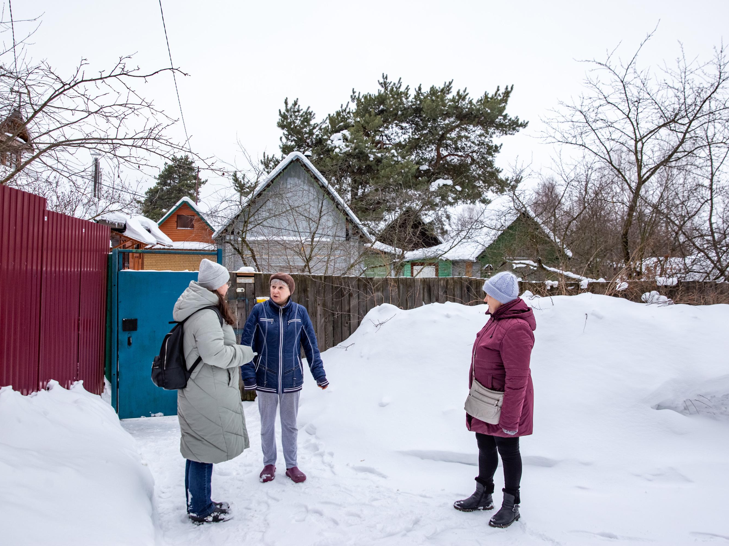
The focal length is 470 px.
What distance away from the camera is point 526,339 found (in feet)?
10.2

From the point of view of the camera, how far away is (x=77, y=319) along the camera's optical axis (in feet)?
15.0

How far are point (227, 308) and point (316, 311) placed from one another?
3625mm

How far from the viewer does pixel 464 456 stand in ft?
14.0

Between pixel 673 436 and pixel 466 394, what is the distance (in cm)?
184

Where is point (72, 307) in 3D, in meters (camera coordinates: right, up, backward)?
(-2.75, -0.32, -4.43)

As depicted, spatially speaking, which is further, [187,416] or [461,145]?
[461,145]

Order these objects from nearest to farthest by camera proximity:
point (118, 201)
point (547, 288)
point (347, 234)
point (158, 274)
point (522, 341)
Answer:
point (522, 341)
point (158, 274)
point (547, 288)
point (118, 201)
point (347, 234)

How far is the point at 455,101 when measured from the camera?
20.5 metres

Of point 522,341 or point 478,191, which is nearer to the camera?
point 522,341

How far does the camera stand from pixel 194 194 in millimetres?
35490

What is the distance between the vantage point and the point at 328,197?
12.8 meters

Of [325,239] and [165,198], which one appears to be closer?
[325,239]

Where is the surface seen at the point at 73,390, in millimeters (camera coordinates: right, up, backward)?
(-2601, -1053, -4213)

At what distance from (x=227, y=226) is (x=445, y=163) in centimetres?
1266

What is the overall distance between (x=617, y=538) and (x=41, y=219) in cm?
477

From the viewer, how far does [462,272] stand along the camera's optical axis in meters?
27.5

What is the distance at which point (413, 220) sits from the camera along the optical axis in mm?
11251

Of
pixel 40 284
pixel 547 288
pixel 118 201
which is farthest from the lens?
pixel 118 201

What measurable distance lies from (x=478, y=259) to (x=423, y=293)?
19.9 m

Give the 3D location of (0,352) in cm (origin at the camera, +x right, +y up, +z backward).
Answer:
(-233, -51, -301)

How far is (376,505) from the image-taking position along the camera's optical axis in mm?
3454

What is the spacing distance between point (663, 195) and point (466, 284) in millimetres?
3821
